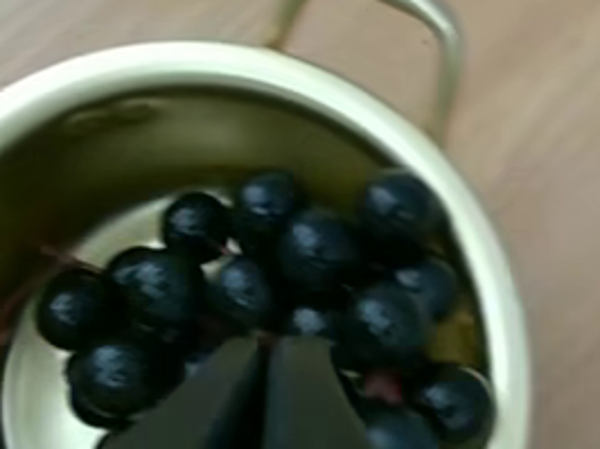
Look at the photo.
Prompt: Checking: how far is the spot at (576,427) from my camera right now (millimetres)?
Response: 277 mm.

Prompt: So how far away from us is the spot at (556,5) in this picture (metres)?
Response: 0.311 m or so.

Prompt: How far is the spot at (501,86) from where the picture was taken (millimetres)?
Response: Roughly 304 mm from the viewpoint.

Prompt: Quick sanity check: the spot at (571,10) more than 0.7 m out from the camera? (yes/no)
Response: no

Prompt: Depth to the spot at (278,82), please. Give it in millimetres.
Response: About 229 mm from the camera.

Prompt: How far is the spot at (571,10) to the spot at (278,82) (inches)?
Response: Looks like 5.5 in.

